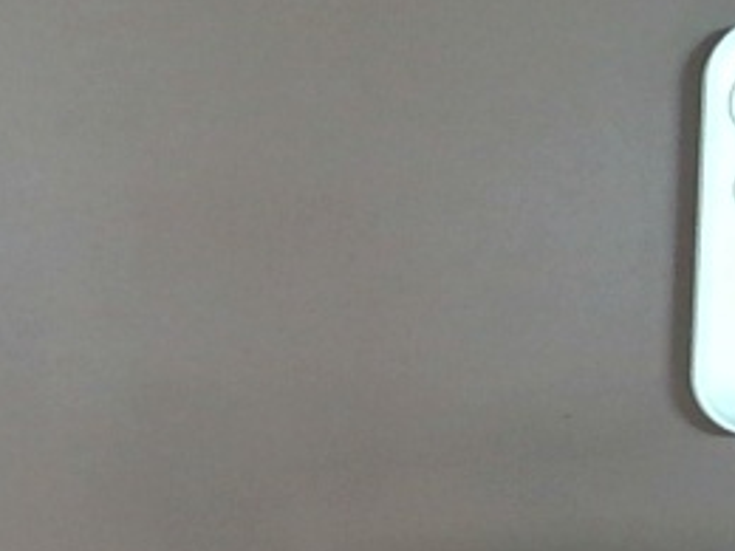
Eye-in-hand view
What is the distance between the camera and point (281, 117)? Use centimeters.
60.1
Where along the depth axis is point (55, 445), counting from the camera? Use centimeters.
57.3
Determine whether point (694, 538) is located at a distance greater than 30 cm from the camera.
Yes
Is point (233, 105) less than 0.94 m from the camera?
Yes
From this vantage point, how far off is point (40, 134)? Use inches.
22.8
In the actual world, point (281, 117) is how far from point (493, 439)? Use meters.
0.209
